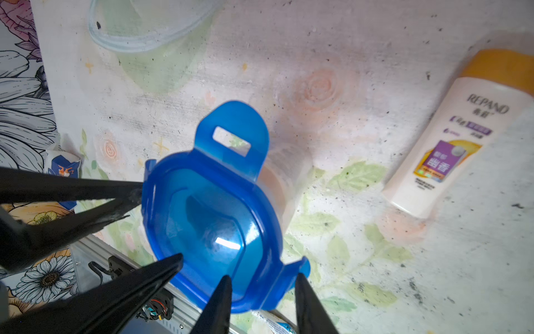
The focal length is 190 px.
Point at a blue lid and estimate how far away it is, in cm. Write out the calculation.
Position in the image: (210, 217)
Opposite edges: (194, 141), (247, 310)
Size in pixels = sqrt((247 - 194)^2 + (310 - 141)^2) = 177 px
Actual size: about 8.7 cm
Distance = focal length * actual size / size in pixels = 190 * 8.7 / 177 = 9.3 cm
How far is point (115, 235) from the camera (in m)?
0.426
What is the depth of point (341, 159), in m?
0.198
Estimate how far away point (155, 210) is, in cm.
10.8
